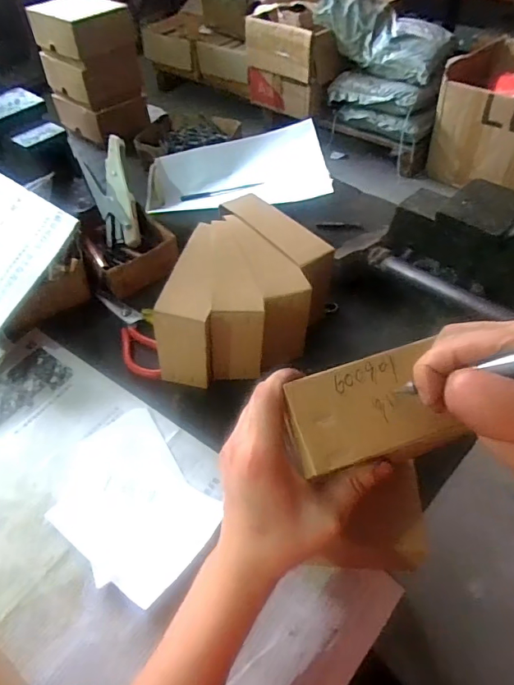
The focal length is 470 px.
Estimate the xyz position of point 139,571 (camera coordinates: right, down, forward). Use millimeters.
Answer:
(-105, 204, 420)

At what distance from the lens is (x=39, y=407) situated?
0.565m

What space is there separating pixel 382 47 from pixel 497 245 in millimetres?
1627

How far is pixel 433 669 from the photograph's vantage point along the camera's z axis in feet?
3.050

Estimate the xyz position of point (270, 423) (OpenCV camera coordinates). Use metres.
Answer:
(0.008, 0.049, 0.285)

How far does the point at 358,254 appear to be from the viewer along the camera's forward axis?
2.021 ft

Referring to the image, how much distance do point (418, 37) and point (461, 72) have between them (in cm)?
31.5

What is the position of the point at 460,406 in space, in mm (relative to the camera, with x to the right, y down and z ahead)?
(98, 31, 228)

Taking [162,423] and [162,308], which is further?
[162,423]

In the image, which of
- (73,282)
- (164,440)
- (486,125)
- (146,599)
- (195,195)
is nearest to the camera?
(146,599)

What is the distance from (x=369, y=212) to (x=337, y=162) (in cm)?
148.3

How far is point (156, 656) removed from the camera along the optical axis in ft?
0.922

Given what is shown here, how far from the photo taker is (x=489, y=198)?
0.537 metres

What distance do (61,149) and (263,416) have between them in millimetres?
656

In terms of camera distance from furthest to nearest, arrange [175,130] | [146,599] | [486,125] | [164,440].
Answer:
1. [486,125]
2. [175,130]
3. [164,440]
4. [146,599]

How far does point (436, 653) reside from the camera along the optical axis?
940 mm

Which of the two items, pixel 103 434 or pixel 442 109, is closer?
pixel 103 434

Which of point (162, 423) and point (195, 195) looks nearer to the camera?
point (162, 423)

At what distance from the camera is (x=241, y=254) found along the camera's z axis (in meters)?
0.522

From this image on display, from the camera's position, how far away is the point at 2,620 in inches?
16.37

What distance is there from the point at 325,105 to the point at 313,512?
2.026 m

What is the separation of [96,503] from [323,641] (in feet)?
0.809

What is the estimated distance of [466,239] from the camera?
53.4 centimetres
